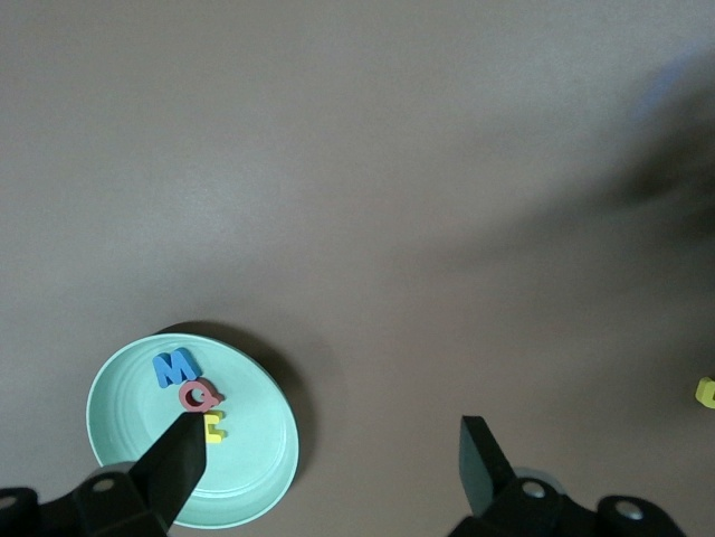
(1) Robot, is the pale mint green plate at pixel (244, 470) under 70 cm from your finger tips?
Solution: Yes
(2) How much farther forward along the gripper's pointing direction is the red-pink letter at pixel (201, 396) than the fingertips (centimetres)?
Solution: Approximately 22.5 cm.
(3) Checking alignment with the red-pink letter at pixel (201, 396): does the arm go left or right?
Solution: For the red-pink letter at pixel (201, 396), it's left.
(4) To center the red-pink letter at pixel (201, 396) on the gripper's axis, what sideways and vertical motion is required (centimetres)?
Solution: The in-plane displacement from the gripper axis to the red-pink letter at pixel (201, 396) amounts to 13.6 cm left and 7.1 cm down.
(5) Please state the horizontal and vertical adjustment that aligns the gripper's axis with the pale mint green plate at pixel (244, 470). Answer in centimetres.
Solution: Move the gripper 10.3 cm left and 14.9 cm down.
